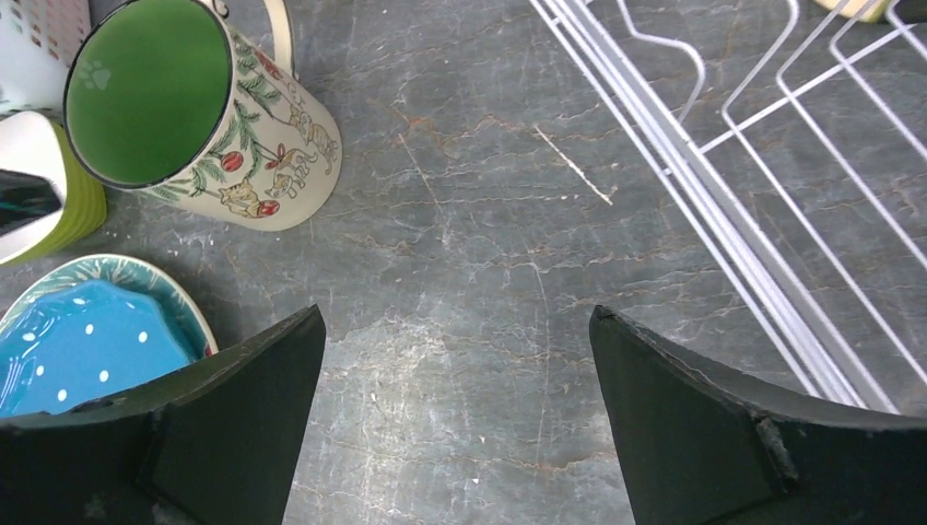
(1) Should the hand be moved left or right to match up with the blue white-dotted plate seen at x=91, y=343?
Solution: Left.
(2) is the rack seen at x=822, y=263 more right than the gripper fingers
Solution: Yes.
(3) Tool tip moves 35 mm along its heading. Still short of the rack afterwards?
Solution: Yes.
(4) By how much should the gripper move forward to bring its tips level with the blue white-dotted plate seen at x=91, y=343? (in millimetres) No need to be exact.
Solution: About 79 mm.
